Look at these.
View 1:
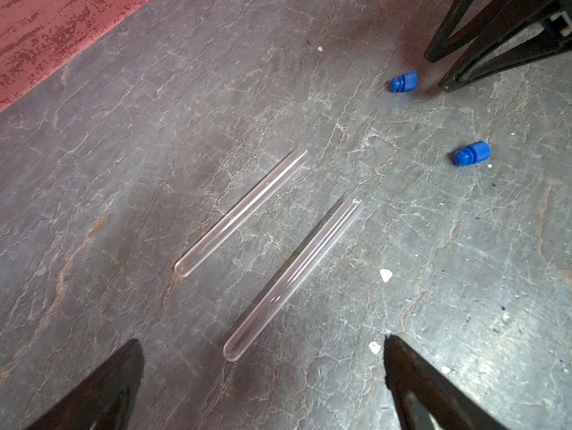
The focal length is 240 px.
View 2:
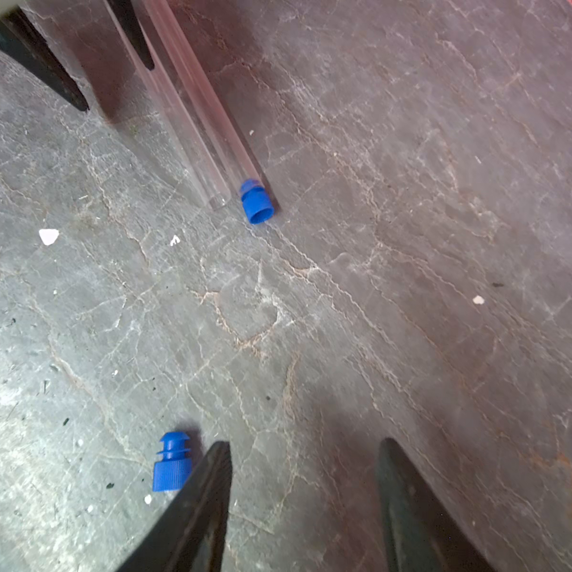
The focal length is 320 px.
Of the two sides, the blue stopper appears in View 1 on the right.
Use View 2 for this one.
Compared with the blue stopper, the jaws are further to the right in the image.
